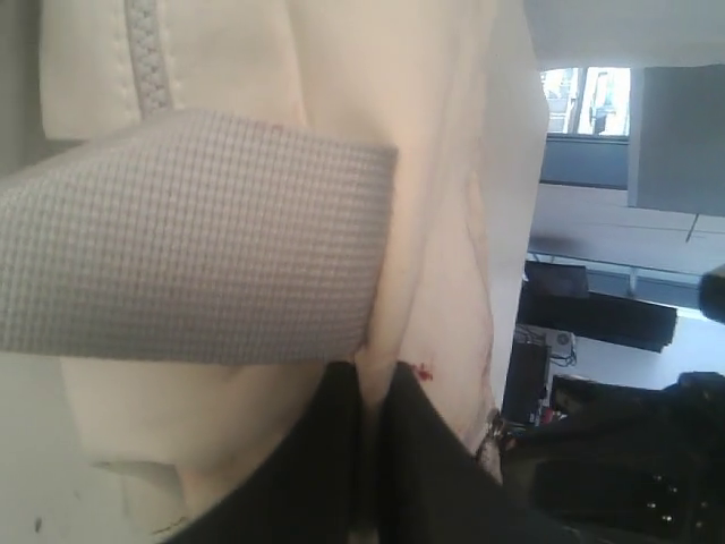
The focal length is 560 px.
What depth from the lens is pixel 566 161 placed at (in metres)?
1.729

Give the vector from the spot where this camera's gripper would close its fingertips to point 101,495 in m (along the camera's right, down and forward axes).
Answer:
(-0.110, 0.072, 0.115)

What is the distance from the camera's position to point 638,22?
604 millimetres

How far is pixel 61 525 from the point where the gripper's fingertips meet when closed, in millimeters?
171

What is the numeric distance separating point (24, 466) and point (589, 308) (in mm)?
2499

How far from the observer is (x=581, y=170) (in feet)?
5.596

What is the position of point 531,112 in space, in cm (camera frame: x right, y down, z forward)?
(22.5, -17.7, 73.8)

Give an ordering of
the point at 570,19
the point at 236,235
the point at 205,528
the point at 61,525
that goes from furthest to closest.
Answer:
the point at 570,19 → the point at 61,525 → the point at 236,235 → the point at 205,528

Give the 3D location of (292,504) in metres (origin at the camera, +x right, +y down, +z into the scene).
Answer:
(-0.008, 0.031, 0.067)

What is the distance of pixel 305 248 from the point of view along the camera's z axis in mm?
101

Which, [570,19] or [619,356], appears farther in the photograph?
[619,356]

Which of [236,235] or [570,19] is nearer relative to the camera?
[236,235]

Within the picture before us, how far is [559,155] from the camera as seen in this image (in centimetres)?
174.2

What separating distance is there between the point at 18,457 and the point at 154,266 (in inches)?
6.00

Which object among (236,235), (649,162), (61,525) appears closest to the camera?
(236,235)

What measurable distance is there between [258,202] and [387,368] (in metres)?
0.040

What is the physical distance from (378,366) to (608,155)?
68.95 inches

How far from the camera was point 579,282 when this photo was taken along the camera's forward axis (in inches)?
96.14

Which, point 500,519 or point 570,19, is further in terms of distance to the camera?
point 570,19

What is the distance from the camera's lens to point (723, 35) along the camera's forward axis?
57.9 centimetres

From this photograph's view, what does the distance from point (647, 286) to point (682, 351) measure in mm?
319

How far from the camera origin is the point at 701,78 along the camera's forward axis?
1119mm

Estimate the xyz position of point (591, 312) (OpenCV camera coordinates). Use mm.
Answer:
(998, 281, 2427)

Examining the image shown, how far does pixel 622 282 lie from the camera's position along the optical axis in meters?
2.430

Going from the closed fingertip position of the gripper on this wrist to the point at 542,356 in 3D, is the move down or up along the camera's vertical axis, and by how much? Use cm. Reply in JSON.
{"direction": "down", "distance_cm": 41.7}

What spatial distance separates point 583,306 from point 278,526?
258.3 cm

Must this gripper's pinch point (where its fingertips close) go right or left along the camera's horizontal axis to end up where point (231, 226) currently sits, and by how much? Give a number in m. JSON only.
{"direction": "left", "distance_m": 0.024}
